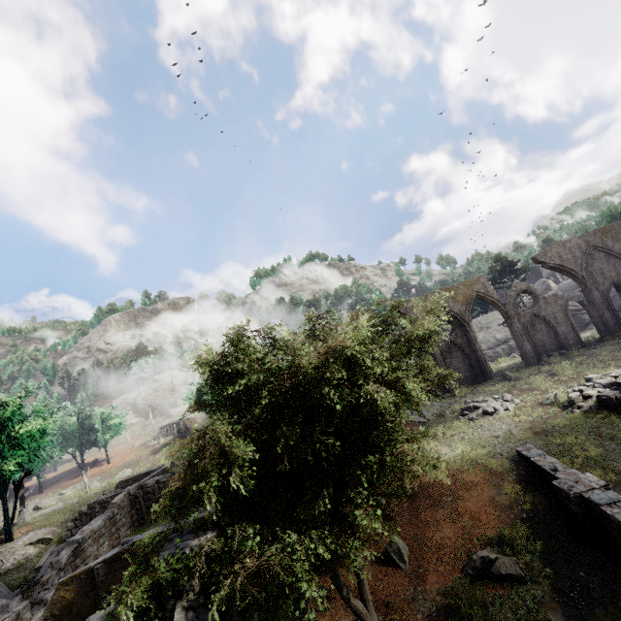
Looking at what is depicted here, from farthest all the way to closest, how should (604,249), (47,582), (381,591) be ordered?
(604,249) > (47,582) > (381,591)

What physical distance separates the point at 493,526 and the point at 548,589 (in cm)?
296

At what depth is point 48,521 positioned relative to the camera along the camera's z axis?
23625mm

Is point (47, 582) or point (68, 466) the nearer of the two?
point (47, 582)

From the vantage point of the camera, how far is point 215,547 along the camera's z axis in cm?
698

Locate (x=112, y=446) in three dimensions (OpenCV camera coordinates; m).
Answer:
(-42.50, 29.20, 66.50)

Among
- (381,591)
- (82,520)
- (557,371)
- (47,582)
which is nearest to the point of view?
(381,591)

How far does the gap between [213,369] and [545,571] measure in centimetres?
1205

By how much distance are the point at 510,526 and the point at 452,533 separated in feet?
7.06

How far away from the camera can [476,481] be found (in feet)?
49.3

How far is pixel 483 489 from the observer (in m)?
14.4

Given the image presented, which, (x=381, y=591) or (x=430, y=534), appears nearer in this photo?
(x=381, y=591)

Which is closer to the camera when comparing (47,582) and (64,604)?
(64,604)

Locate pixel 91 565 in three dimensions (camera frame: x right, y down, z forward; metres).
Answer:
(-8.23, 9.57, 11.67)

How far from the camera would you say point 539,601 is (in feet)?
29.6

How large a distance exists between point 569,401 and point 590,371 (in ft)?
21.1

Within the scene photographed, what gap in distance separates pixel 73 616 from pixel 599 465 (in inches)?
856

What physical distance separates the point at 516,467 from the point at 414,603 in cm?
853

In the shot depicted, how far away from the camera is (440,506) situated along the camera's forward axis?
46.6 ft

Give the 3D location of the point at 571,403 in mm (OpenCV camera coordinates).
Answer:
(15654, 5568, 18656)

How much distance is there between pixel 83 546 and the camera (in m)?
15.8

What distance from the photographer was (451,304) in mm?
31031

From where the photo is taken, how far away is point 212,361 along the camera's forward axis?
731 centimetres
